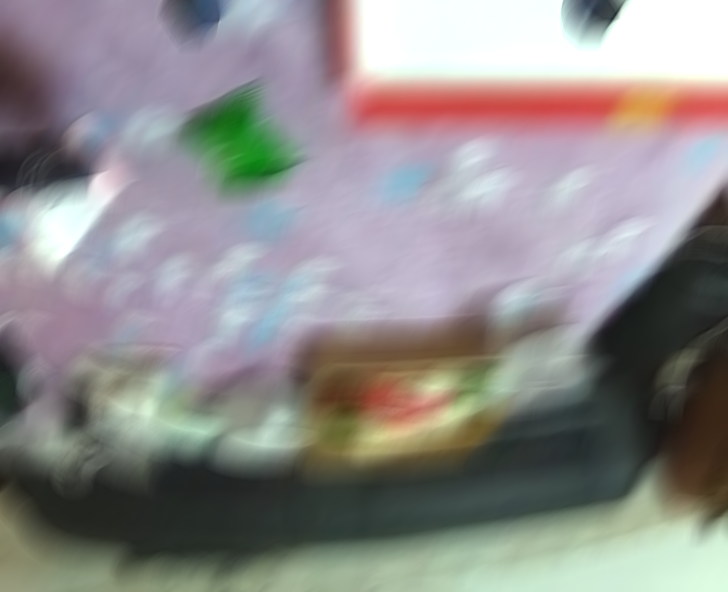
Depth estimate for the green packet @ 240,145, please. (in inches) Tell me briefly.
Close to 10.7 in.
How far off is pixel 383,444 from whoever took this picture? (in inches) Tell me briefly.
Close to 27.0 in.
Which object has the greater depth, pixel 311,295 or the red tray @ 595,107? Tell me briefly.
Pixel 311,295 is further away.
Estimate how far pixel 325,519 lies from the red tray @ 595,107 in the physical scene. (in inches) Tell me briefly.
roughly 55.5 in
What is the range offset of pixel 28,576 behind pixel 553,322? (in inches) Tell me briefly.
My estimate is 42.6 in.
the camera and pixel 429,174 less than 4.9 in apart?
no
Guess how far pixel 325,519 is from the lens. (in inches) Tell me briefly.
57.5 in, roughly.
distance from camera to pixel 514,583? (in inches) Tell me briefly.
Estimated at 62.9 in.
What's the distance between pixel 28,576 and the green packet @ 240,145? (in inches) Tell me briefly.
approx 75.4 in
